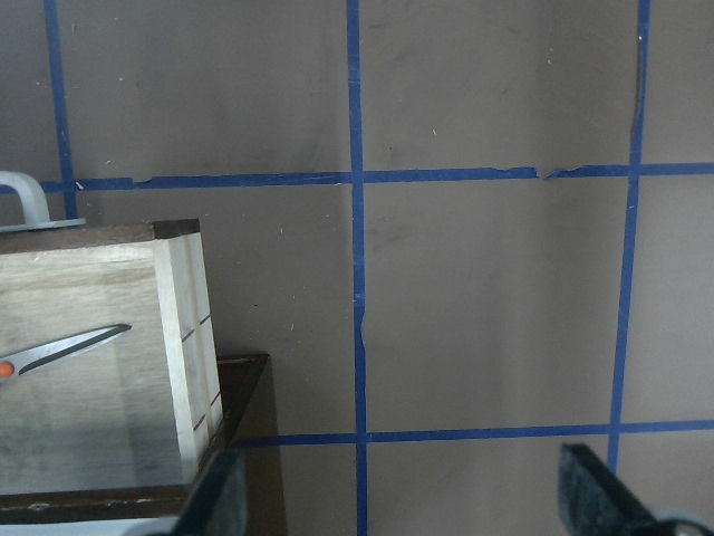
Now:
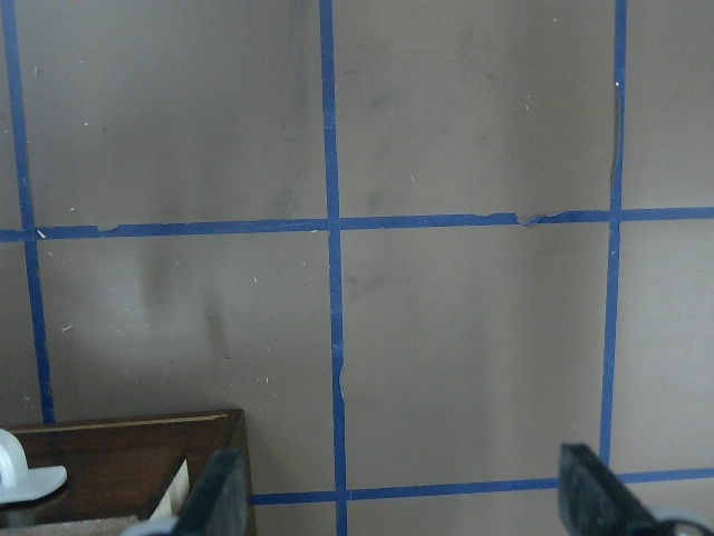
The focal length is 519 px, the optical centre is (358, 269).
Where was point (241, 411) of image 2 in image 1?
[267, 356]
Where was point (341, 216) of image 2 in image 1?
[365, 169]
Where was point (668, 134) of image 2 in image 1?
[691, 89]
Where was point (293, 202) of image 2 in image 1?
[318, 156]
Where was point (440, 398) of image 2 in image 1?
[457, 347]
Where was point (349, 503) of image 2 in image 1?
[369, 445]
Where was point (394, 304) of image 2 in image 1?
[414, 256]
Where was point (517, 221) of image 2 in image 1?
[536, 175]
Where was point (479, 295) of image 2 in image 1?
[497, 248]
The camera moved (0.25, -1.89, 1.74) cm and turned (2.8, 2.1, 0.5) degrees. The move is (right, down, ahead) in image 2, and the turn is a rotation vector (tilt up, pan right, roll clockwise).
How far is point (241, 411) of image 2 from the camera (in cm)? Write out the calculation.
Match in image 1: (267, 356)
Lens distortion: small
With the camera's turn undone = (267, 356) rotated by (-2.8, -2.1, -0.5) degrees = (247, 384)
Disparity in y = 384 - 411 = -27 px
Pixels from centre = 384 - 269 = 115 px
Depth = (focal length * move down - pixels from centre * move ahead) / disparity = (519 * (-1.89) - 115 * 1.74) / (-27) = (-980.91 - 200.1) / (-27) = -1181.01 / (-27) = 43.7 cm
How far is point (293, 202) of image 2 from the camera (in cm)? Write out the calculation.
Match in image 1: (318, 156)
Lens distortion: small
With the camera's turn undone = (318, 156) rotated by (-2.8, -2.1, -0.5) degrees = (298, 182)
Disparity in y = 182 - 202 = -20 px
Pixels from centre = 182 - 269 = -87 px
Depth = (focal length * move down - pixels from centre * move ahead) / disparity = (519 * (-1.89) - (-87) * 1.74) / (-20) = (-980.91 - (-151.38)) / (-20) = -829.53 / (-20) = 41.5 cm
